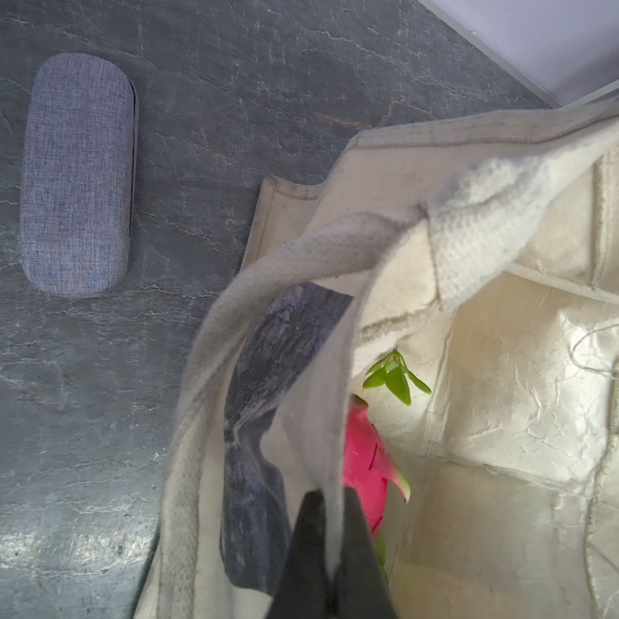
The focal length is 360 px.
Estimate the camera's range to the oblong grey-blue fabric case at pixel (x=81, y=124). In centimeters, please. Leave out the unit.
24.5

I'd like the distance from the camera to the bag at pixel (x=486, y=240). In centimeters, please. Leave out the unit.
8.8

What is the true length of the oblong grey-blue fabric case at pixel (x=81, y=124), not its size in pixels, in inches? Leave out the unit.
6.2

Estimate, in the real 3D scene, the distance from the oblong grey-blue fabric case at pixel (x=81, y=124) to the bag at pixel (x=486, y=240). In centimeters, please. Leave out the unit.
27.6

